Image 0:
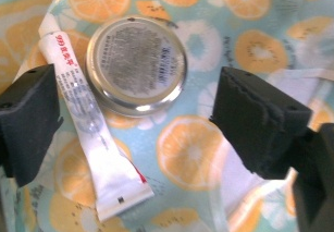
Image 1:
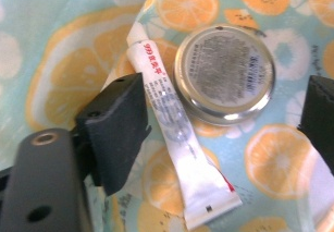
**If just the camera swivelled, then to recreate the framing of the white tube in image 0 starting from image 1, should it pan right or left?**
right

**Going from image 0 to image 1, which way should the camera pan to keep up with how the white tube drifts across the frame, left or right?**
right

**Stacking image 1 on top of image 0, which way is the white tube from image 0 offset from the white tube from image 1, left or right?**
left

